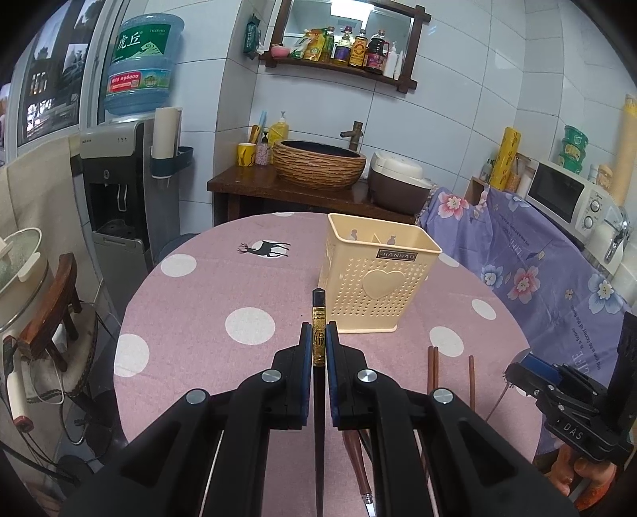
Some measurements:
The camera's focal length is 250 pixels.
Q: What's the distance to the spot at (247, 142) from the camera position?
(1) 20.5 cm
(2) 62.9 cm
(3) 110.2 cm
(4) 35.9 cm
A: 3
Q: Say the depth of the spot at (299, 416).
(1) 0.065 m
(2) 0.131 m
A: 1
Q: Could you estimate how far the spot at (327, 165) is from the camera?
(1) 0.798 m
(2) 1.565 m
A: 1
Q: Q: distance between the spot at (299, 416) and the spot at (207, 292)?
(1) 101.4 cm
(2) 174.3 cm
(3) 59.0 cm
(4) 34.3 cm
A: 4
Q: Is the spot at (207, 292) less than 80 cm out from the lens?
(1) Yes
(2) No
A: 1
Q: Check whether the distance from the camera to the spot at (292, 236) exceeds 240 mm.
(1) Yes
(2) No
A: 1
